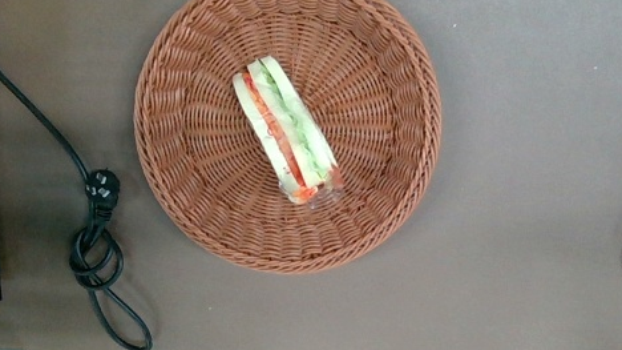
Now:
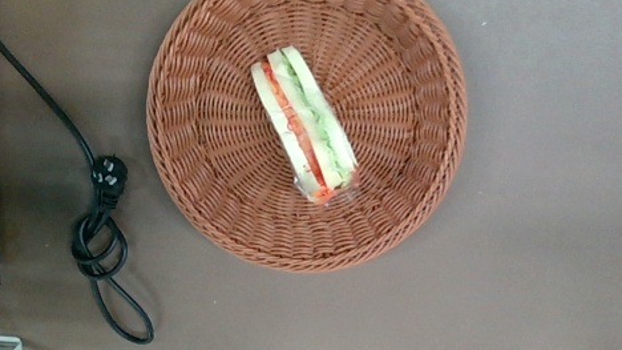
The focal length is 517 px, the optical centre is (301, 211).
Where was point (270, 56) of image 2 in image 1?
[250, 66]
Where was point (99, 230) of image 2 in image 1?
[95, 242]
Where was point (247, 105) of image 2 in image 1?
[231, 115]
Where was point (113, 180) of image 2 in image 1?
[106, 192]
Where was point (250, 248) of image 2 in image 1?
[240, 252]
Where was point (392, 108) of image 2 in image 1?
[371, 111]
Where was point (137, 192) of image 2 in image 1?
[130, 204]
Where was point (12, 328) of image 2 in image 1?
[15, 342]
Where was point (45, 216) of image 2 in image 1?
[43, 231]
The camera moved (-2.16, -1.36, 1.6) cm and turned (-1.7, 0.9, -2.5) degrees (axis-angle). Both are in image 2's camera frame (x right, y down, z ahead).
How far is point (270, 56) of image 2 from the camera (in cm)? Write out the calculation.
Same point in image 1: (250, 66)
Lens distortion: small
Without the rotation = (250, 66) rotated by (1.7, -0.9, 2.5) degrees = (248, 47)
Disparity in x = 248 - 270 = -22 px
Pixels from centre = 248 - 301 = -53 px
Depth = (focal length * move right - pixels from centre * move ahead) / disparity = (517 * (-2.16) - (-53) * 1.6) / (-22) = (-1116.72 - (-84.8)) / (-22) = -1031.92 / (-22) = 46.9 cm
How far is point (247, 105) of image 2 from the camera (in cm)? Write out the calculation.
Same point in image 1: (231, 115)
Lens distortion: small
Without the rotation = (231, 115) rotated by (1.7, -0.9, 2.5) degrees = (227, 96)
Disparity in x = 227 - 247 = -20 px
Pixels from centre = 227 - 301 = -74 px
Depth = (focal length * move right - pixels from centre * move ahead) / disparity = (517 * (-2.16) - (-74) * 1.6) / (-20) = (-1116.72 - (-118.4)) / (-20) = -998.32 / (-20) = 49.9 cm
